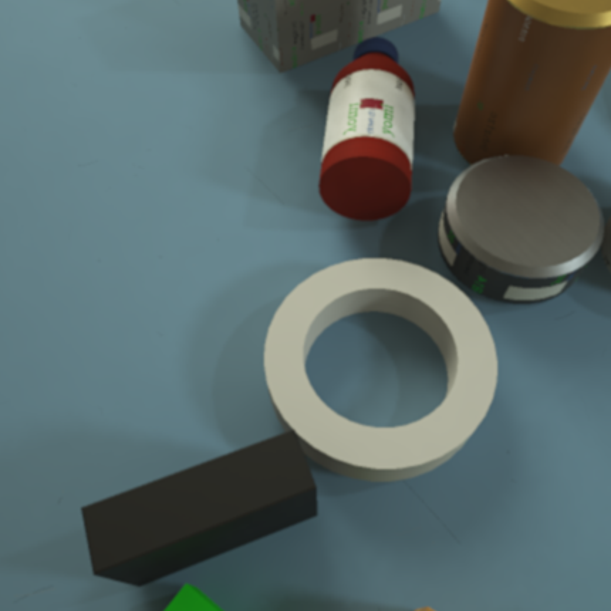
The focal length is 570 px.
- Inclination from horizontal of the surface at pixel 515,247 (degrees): 0°
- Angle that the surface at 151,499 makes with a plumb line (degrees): 90°
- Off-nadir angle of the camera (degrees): 31°
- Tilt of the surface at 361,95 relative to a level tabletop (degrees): 15°
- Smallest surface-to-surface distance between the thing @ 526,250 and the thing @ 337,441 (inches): 0.7 inches
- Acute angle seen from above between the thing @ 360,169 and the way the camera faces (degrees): 9°
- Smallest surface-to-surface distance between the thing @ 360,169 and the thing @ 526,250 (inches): 0.8 inches
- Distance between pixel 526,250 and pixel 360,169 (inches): 3.9 inches
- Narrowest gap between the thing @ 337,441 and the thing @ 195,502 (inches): 0.3 inches
